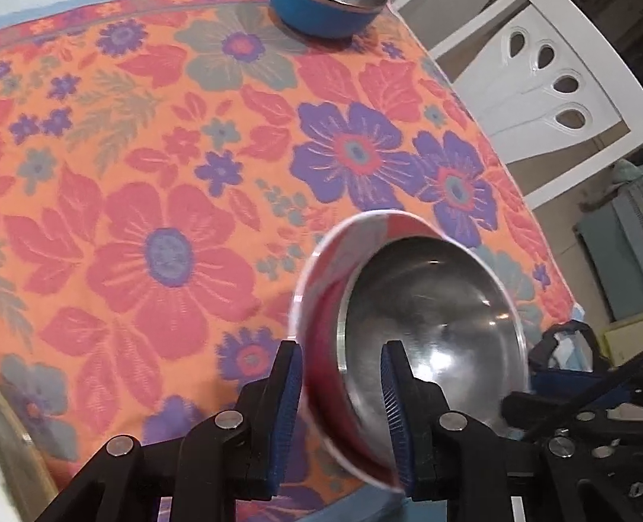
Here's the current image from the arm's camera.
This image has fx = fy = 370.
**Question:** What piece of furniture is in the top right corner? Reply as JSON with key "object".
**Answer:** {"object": "white chair"}

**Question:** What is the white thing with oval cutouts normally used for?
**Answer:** It is a chair, normally used for sitting on.

**Question:** which is deeper the spot at pixel [118, 163] or the spot at pixel [539, 269]
**Answer:** the spot at pixel [539, 269]

**Question:** Determine the distance from the spot at pixel [245, 414] to the flowered tablecloth at [135, 171].
**Answer:** 19.1 centimeters

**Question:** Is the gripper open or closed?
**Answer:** The gripper is open, with a gap between its two fingers.

